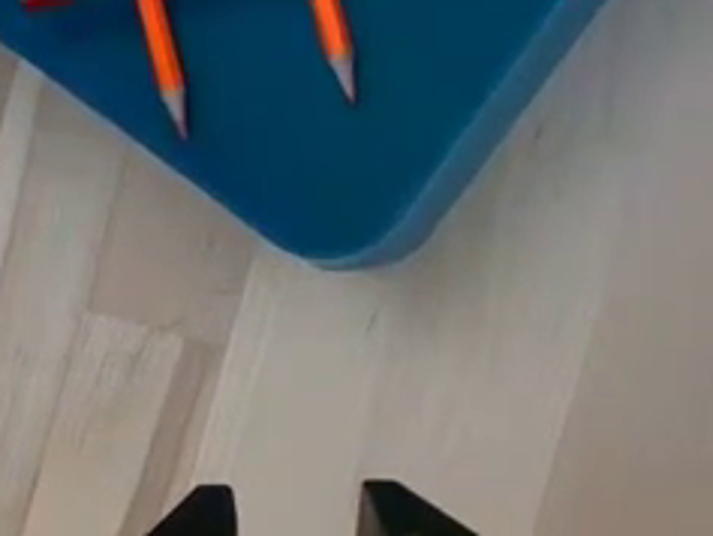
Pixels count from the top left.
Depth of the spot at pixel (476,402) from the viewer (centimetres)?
26.5 cm
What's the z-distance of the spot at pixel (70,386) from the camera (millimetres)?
288 mm
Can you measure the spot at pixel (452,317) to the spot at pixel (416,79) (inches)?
2.6 in
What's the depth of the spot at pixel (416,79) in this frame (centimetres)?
28.2 cm
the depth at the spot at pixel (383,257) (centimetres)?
24.0 cm
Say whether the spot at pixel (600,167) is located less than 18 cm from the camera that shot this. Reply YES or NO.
NO
